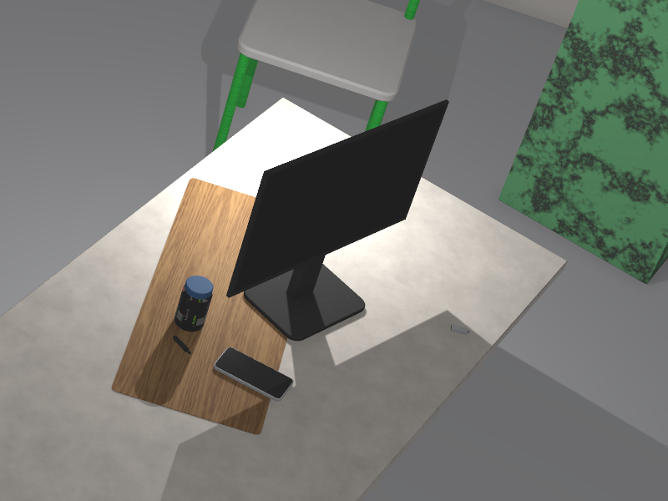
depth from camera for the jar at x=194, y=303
12.4 feet
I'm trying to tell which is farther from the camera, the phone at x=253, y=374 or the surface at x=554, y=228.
the surface at x=554, y=228
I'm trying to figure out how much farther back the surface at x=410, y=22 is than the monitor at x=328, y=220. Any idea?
5.0 feet
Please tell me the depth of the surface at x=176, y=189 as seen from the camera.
13.7 feet
